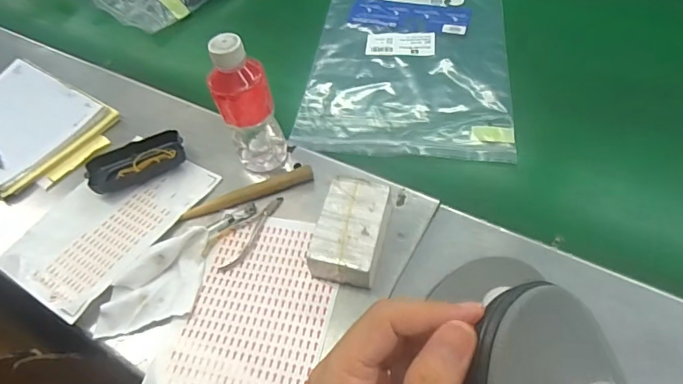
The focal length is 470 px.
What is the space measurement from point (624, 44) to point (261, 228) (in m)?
0.60

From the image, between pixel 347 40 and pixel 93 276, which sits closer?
pixel 93 276

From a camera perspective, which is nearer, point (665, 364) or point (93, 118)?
point (665, 364)

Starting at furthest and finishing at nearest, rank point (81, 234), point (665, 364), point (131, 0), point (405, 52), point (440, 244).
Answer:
point (131, 0)
point (405, 52)
point (81, 234)
point (440, 244)
point (665, 364)

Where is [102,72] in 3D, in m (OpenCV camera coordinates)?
(-0.354, -0.178, 0.701)

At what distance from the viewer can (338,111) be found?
2.070ft

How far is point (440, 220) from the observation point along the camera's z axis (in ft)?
1.64

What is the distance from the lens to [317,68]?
2.239 feet

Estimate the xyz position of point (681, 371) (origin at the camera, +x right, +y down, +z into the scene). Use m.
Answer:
(0.276, 0.145, 0.389)

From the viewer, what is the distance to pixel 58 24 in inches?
36.54

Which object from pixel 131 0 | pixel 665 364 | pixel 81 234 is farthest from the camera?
pixel 131 0

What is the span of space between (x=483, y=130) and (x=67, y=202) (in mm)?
503

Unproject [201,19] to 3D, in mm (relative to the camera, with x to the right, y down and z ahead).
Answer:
(-239, -296, 800)

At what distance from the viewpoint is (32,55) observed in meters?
0.74

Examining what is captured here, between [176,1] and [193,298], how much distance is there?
1.775 ft

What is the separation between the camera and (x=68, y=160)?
0.60 m

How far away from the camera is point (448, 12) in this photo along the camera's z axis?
0.74 m

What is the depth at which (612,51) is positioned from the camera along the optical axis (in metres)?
0.70

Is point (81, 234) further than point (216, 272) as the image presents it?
Yes

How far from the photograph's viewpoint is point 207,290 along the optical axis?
480 mm

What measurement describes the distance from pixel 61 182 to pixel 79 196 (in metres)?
0.04

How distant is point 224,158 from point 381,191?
0.713 ft

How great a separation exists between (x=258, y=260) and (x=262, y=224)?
4.1cm
